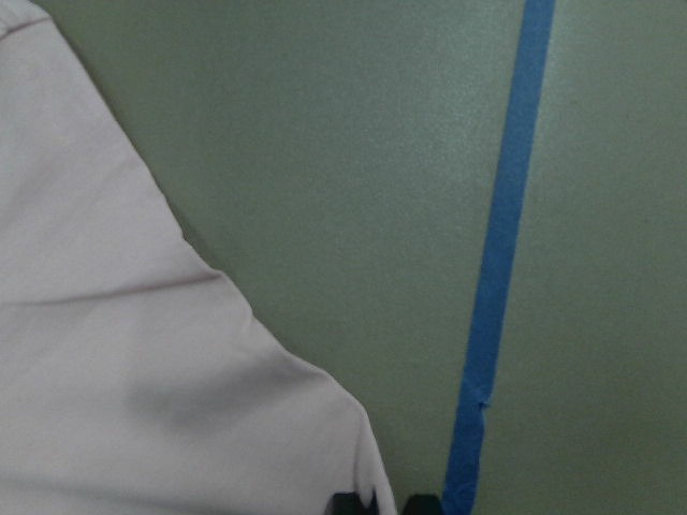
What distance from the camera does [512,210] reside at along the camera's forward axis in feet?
0.542

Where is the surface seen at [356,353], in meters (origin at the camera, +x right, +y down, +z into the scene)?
(0.004, 0.031, 0.160)

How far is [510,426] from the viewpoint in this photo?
157mm

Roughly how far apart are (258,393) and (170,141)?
0.089 metres

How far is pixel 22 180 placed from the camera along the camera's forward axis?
0.166 metres

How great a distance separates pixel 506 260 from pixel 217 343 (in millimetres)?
98

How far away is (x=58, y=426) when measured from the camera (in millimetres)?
157

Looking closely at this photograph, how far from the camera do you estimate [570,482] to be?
155 mm

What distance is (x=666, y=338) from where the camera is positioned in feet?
0.525

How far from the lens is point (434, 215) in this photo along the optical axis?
0.542ft

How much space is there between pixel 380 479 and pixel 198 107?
0.442 ft

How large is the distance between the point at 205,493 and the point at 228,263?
0.237 feet

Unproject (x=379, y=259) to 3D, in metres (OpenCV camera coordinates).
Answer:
(0.011, 0.001, 0.163)

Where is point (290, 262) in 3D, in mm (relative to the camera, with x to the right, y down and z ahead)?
(-18, 2, 163)

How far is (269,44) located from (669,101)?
0.456ft

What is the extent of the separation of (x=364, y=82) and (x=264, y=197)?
53mm

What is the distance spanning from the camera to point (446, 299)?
16.2 cm

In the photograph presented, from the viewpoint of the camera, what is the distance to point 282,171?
167 mm
